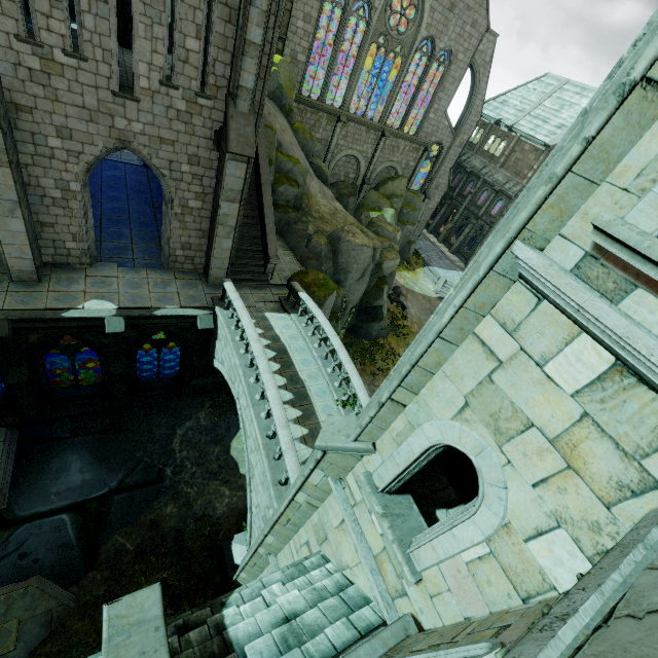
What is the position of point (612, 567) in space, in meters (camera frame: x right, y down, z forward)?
(1.45, 1.22, 1.68)

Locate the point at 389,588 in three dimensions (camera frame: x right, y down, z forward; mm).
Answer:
(897, 3871, 4906)

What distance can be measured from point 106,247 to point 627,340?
17.5m

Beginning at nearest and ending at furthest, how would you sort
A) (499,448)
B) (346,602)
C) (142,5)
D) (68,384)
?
(499,448) → (346,602) → (142,5) → (68,384)

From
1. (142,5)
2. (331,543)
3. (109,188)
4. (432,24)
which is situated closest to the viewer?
(331,543)

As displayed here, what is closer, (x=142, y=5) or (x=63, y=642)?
(x=142, y=5)

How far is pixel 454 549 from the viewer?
3.83 meters

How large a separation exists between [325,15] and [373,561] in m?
63.6

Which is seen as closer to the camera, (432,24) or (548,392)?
(548,392)

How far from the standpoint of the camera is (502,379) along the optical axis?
10.8 ft

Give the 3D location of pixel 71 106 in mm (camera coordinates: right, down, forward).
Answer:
(-7687, -6644, 9820)

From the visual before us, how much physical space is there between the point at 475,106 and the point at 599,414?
3973 cm

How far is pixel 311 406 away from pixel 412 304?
22878 millimetres

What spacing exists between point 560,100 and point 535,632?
50.0 m

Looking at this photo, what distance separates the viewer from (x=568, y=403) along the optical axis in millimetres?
2797

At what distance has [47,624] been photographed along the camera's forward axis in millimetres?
10375

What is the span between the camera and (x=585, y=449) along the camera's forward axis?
271 cm

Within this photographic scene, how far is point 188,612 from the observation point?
17.6ft

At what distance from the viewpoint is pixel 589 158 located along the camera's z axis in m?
2.48

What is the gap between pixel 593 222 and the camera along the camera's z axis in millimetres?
2426

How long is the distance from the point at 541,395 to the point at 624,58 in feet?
8.75

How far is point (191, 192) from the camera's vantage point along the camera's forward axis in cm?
1294

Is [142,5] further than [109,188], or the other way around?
[109,188]
